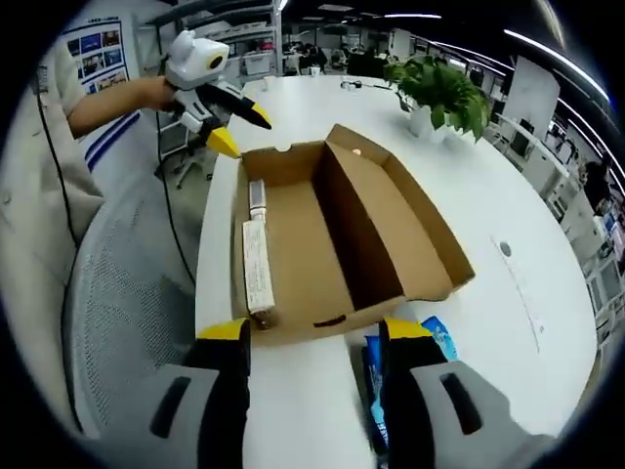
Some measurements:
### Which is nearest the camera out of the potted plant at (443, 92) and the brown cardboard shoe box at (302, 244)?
brown cardboard shoe box

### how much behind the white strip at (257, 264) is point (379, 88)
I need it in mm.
821

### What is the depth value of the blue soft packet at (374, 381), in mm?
164

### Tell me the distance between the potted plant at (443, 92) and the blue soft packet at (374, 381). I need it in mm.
645

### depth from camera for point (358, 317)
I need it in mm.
168

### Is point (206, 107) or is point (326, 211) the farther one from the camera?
point (326, 211)

